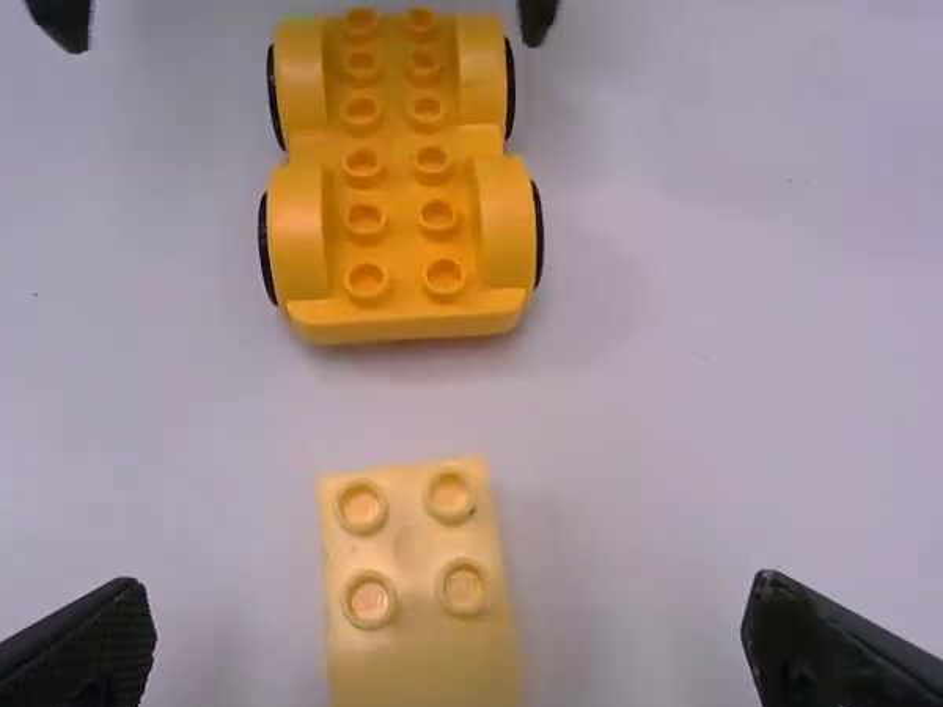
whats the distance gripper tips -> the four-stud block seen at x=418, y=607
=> 12 mm.
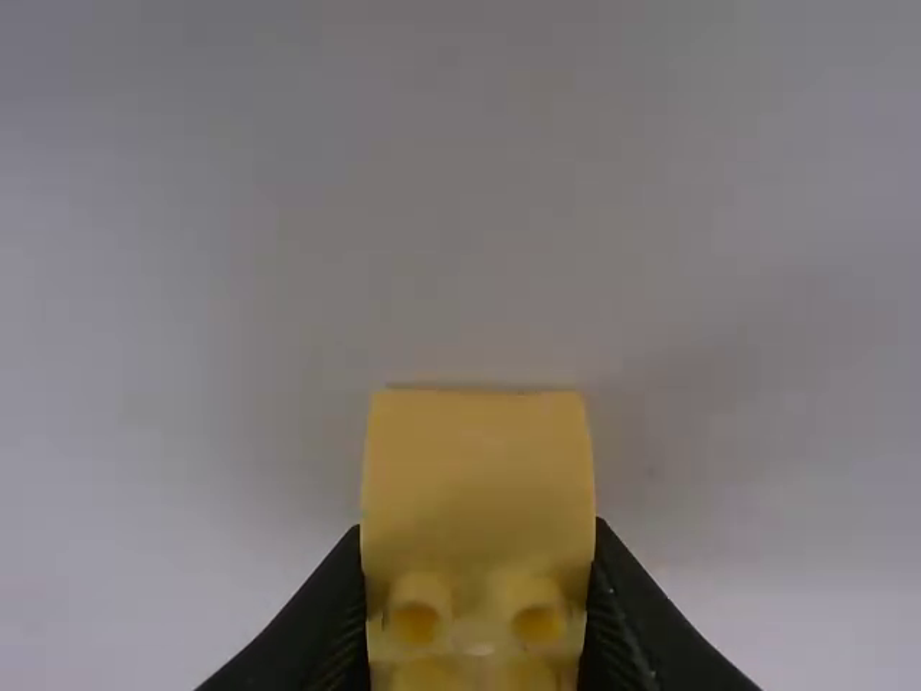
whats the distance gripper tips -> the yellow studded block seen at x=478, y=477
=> 25 mm.
